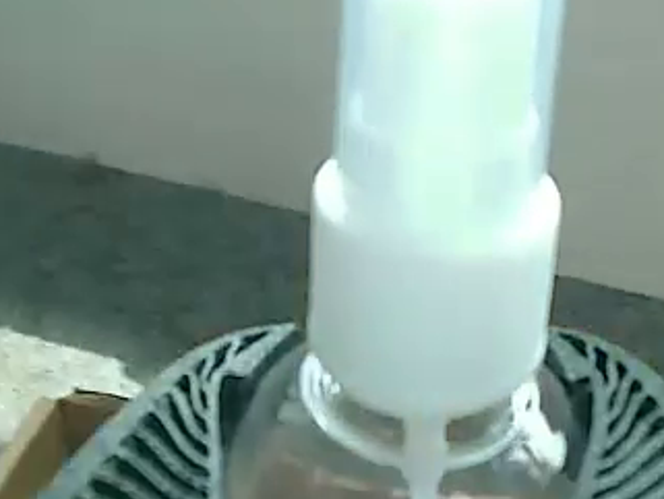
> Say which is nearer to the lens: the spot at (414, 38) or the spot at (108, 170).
The spot at (414, 38)
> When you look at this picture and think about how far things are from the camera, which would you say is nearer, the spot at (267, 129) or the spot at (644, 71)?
The spot at (644, 71)
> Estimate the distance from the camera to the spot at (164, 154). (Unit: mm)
Approximately 460 millimeters
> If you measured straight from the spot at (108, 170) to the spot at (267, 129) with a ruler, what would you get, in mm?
Approximately 82 millimeters
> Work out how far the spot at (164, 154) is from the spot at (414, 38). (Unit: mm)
Approximately 391 millimeters
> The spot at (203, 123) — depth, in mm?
Approximately 442 millimeters
